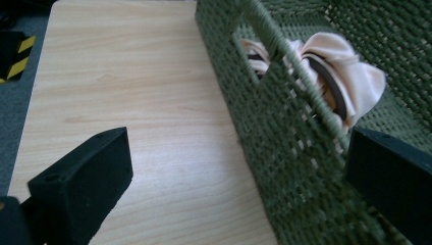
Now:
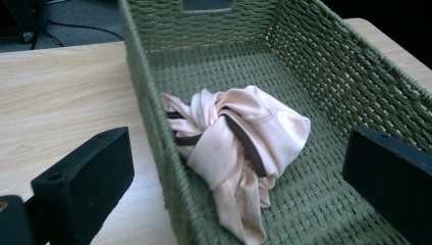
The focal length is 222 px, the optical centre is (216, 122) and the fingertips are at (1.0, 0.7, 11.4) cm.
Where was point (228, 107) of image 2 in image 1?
[312, 50]
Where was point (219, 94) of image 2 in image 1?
[300, 41]
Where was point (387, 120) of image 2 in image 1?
out of view
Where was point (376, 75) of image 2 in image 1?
out of view
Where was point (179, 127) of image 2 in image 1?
[260, 67]
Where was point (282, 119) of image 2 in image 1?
[362, 69]
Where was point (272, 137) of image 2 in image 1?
[356, 80]
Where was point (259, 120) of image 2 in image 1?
[347, 61]
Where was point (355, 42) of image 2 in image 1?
out of view
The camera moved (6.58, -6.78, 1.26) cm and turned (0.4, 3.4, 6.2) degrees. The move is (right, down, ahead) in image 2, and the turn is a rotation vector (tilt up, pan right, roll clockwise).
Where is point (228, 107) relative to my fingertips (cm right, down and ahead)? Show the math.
In image 1: (312, 50)
Lens distortion: small
Without the rotation = (312, 50) rotated by (-0.4, -3.4, -6.2) degrees = (289, 44)
Shift in y = 44 − 107 = -63 px
Pixels from centre = 44 − 122 = -78 px
Depth = (focal length × move down − pixels from centre × move ahead) / shift = (222 × (-6.78) − (-78) × 1.26) / (-63) = (-1505.16 − (-98.28)) / (-63) = -1406.88 / (-63) = 22.3 cm
Right of the camera = (x − centre x) × depth / focal length = (228 − 216) × 22.3 / 222 = 1.2 cm
Down from the camera = (y − centre y) × depth / focal length = (107 − 122) × 22.3 / 222 = -1.5 cm
Offset = (right, down, depth) − fingertips = (1.2, -1.5, 22.3) − (1.0, 0.7, 11.4) = (0.2, -2.2, 10.9) cm
Would closing now pinch that exact spot? no
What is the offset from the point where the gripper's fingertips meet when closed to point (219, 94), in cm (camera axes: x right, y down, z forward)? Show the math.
In image 1: (300, 41)
Lens distortion: small
Without the rotation = (300, 41) rotated by (-0.4, -3.4, -6.2) degrees = (276, 37)
Shift in x = 276 − 219 = 57 px
Pixels from centre = 276 − 216 = 60 px
Depth = (focal length × move right − pixels from centre × move ahead) / shift = (222 × 6.58 − 60 × 1.26) / 57 = (1460.76 − 75.6) / 57 = 1385.16 / 57 = 24.3 cm
Right of the camera = (x − centre x) × depth / focal length = (219 − 216) × 24.3 / 222 = 0.3 cm
Down from the camera = (y − centre y) × depth / focal length = (94 − 122) × 24.3 / 222 = -3.1 cm
Offset = (right, down, depth) − fingertips = (0.3, -3.1, 24.3) − (1.0, 0.7, 11.4) = (-0.7, -3.8, 12.9) cm
Would closing now pinch that exact spot? no
